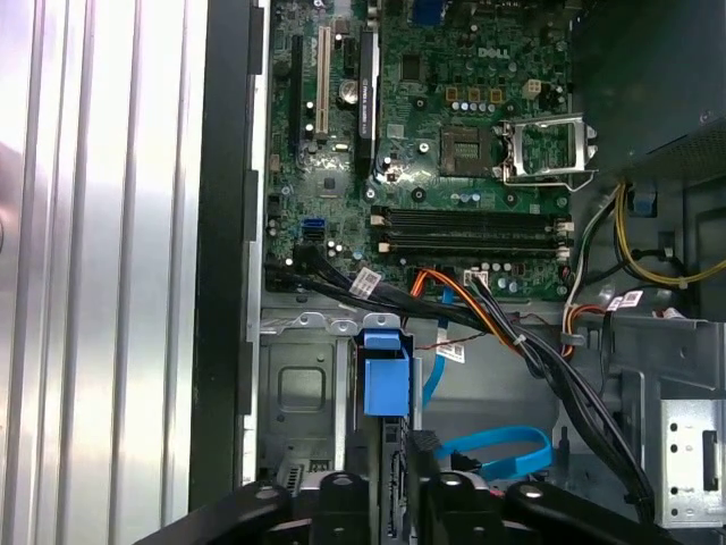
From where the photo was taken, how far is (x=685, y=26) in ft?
0.843

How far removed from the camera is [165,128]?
369 mm

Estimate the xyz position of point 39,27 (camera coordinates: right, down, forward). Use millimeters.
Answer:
(-265, -206, 368)

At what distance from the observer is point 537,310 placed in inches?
14.50

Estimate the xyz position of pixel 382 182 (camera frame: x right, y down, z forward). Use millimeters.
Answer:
(18, -76, 358)

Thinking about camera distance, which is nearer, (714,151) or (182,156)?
(714,151)

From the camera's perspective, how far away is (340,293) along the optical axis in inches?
11.53

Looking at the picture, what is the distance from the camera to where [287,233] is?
35.0 cm

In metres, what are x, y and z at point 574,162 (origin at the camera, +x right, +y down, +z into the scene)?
(0.166, -0.089, 0.346)

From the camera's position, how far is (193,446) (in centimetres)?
18.8

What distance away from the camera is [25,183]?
36.0 centimetres

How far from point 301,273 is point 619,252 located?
9.52 inches

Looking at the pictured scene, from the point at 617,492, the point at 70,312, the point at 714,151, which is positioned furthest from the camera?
the point at 70,312

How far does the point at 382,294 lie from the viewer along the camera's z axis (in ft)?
0.942

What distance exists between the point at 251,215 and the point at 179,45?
26.2 centimetres

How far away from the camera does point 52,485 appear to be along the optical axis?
0.350 m

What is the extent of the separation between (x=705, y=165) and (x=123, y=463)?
483mm

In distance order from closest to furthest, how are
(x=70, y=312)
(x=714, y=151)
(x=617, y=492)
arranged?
(x=714, y=151), (x=617, y=492), (x=70, y=312)

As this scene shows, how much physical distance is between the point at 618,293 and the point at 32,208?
48.6 centimetres

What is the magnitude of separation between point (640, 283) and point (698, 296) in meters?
0.043

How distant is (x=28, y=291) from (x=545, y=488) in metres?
0.398

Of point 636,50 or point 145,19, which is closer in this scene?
point 636,50

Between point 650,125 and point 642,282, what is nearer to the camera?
point 650,125
